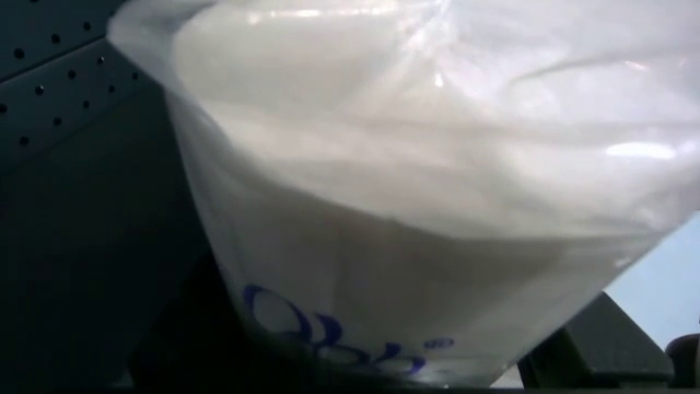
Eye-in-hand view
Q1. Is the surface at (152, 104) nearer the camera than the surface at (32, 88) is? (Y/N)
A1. N

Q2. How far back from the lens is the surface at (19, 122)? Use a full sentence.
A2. From the look of it, the surface at (19, 122) is 9.2 in from the camera.

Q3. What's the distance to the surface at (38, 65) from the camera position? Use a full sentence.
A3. The distance from the camera to the surface at (38, 65) is 9.4 in.

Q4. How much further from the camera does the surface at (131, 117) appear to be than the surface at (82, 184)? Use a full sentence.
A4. From the viewpoint, the surface at (131, 117) is farther than the surface at (82, 184) by approximately 1.9 in.

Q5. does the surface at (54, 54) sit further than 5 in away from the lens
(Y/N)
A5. Y

